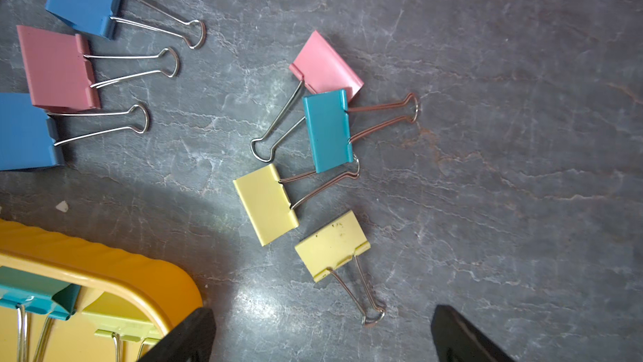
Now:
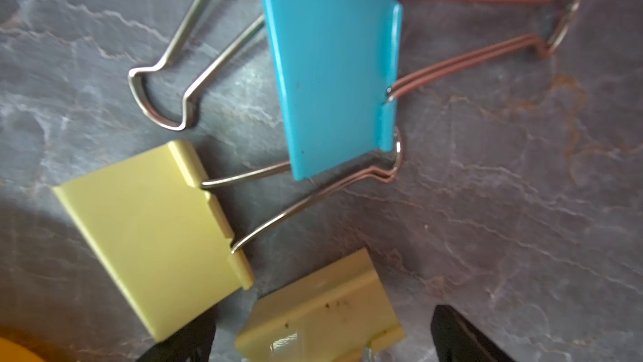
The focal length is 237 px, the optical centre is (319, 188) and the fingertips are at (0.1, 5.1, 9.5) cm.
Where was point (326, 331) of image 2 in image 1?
[333, 242]
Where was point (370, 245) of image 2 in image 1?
[351, 209]
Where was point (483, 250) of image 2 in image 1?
[407, 210]
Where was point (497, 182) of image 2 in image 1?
[406, 176]
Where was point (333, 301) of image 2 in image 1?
[335, 223]
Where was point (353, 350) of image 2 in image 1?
[348, 257]
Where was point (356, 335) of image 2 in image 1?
[348, 245]
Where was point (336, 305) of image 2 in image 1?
[336, 225]
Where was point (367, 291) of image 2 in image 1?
[350, 222]
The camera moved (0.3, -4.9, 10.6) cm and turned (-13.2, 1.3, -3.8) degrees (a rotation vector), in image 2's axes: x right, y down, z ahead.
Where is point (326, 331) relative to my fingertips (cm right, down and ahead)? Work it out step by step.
In image 1: (333, 242)
Lens distortion: small
Corrected for the turn = (333, 242) rotated by (13.2, -1.3, 3.8) degrees = (326, 187)
Shift in y = 187 - 331 = -144 px
Pixels from centre = 187 - 188 = -1 px
Depth = (focal length * move down - pixels from centre * move ahead) / shift = (237 * (-4.9) - (-1) * 10.6) / (-144) = (-1161.3 - (-10.6)) / (-144) = -1150.7 / (-144) = 8.0 cm
Right of the camera: about 0.2 cm
Down from the camera: about 4.5 cm
Offset = (right, down, depth) - fingertips = (0.2, 4.5, 8.0) - (0.1, 5.1, 9.5) = (0.1, -0.6, -1.5) cm
Between the fingers? maybe
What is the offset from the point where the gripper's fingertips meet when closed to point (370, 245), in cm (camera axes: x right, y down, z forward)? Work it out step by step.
In image 1: (351, 209)
Lens distortion: small
Corrected for the turn = (351, 209) rotated by (13.2, -1.3, 3.8) degrees = (346, 156)
Shift in y = 156 - 245 = -89 px
Pixels from centre = 156 - 188 = -32 px
Depth = (focal length * move down - pixels from centre * move ahead) / shift = (237 * (-4.9) - (-32) * 10.6) / (-89) = (-1161.3 - (-339.2)) / (-89) = -822.1 / (-89) = 9.2 cm
Right of the camera = (x - centre x) * depth / focal length = (370 - 319) * 9.2 / 237 = 2.0 cm
Down from the camera = (y - centre y) * depth / focal length = (245 - 188) * 9.2 / 237 = 2.2 cm
Offset = (right, down, depth) - fingertips = (2.0, 2.2, 9.2) - (0.1, 5.1, 9.5) = (1.9, -2.9, -0.3) cm
Between the fingers? no
